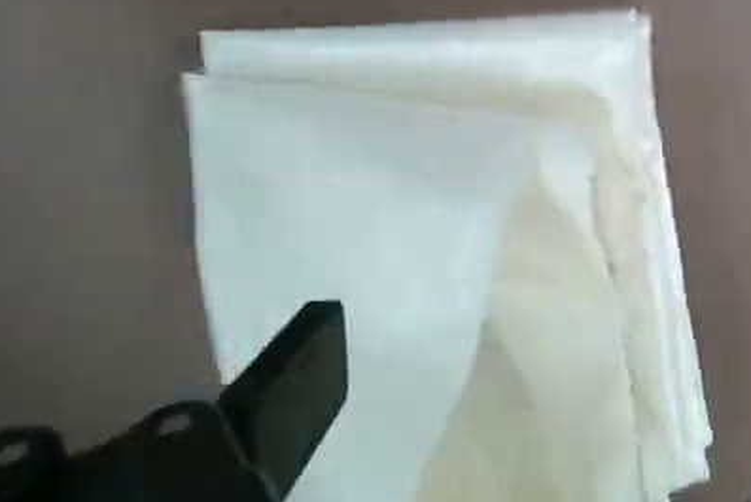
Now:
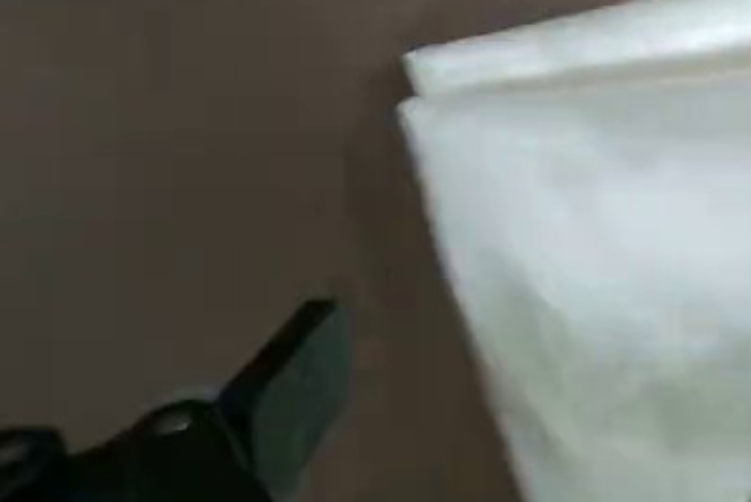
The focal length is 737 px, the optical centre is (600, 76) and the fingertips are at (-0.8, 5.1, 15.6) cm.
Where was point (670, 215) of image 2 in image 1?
[363, 227]
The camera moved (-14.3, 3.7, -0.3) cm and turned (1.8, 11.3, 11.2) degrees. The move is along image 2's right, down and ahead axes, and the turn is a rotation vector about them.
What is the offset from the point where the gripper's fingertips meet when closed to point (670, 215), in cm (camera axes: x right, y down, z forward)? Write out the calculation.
Same point in image 1: (363, 227)
Lens distortion: small
Without the rotation = (363, 227) rotated by (-1.8, -11.3, -11.2) degrees = (229, 328)
Disparity in x = 229 - 670 = -441 px
Pixels from centre = 229 - 600 = -371 px
Depth = (focal length · move right - pixels from centre · move ahead) / disparity = (737 · (-14.3) - (-371) · (-0.3)) / (-441) = (-10539.1 - 111.3) / (-441) = -10650.4 / (-441) = 24.2 cm
Right of the camera = (x - centre x) · depth / focal length = (670 - 600) · 24.2 / 737 = 2.3 cm
Down from the camera = (y - centre y) · depth / focal length = (215 - 76) · 24.2 / 737 = 4.6 cm
From the fingertips = (right, down, depth) - fingertips = (2.3, 4.6, 24.2) - (-0.8, 5.1, 15.6) = (3.1, -0.5, 8.6) cm
Would closing now pinch that exact spot? no
